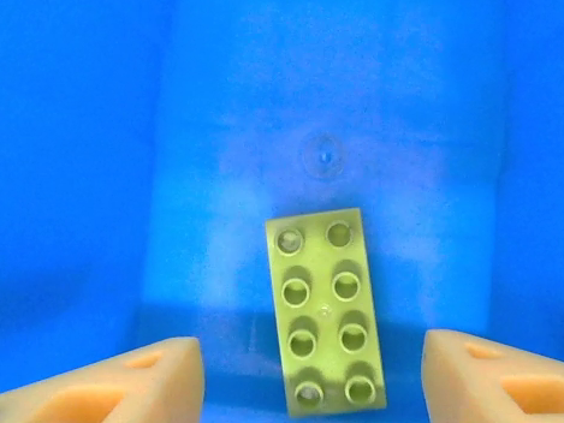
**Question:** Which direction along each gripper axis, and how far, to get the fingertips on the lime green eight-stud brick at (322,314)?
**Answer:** right by 0.004 m, down by 0.029 m, forward by 0.046 m

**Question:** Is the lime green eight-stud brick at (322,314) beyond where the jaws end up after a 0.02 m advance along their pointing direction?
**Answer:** yes

